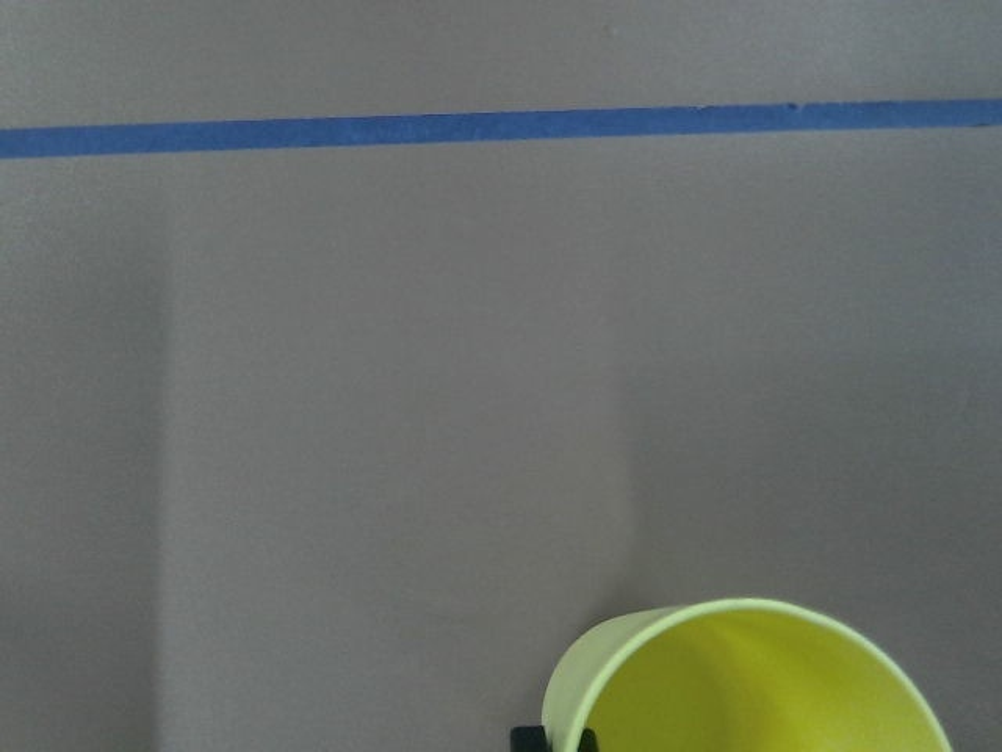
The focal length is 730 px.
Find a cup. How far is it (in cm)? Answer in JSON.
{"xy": [736, 674], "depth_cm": 20.8}
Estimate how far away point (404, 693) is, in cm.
21.5
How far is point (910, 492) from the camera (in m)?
0.236
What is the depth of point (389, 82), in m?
0.243
